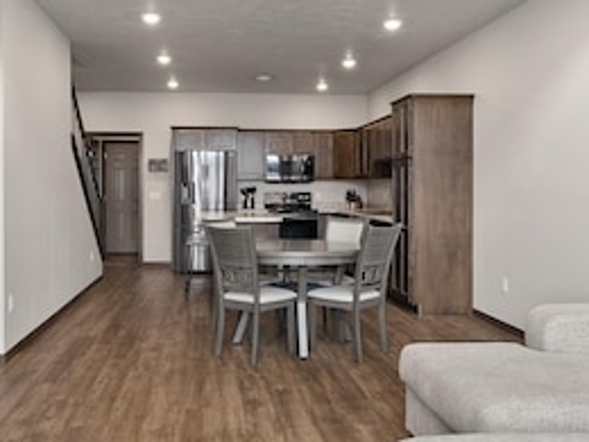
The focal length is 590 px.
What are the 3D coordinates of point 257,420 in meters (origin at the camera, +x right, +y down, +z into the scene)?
(-0.20, 1.00, 3.08)

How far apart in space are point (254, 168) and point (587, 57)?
18.7ft

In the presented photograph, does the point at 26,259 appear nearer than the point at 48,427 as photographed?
No

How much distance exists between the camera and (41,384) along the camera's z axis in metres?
3.56

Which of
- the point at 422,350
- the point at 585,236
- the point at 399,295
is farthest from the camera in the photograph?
the point at 399,295

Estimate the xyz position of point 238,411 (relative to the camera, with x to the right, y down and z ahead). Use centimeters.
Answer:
(-31, 99, 320)

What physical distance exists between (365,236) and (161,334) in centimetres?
193

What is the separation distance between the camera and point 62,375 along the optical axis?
12.3ft

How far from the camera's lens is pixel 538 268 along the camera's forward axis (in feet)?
14.7

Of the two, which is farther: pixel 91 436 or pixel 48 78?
pixel 48 78

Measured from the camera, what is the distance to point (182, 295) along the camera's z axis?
659 cm

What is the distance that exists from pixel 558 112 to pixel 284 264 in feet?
7.09

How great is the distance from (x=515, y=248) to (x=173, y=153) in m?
5.26

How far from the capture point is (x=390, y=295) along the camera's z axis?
6.42 metres

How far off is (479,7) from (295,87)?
4.14 metres

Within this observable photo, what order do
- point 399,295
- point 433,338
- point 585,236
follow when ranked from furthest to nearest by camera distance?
point 399,295, point 433,338, point 585,236

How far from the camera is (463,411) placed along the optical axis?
2.19 meters

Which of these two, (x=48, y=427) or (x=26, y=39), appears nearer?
(x=48, y=427)

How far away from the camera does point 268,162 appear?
29.1 feet

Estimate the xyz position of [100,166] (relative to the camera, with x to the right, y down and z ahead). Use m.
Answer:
(-3.12, -0.90, 9.18)

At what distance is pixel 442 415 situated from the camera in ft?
7.81

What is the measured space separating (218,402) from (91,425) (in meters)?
0.68

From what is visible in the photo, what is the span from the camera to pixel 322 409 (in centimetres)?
324
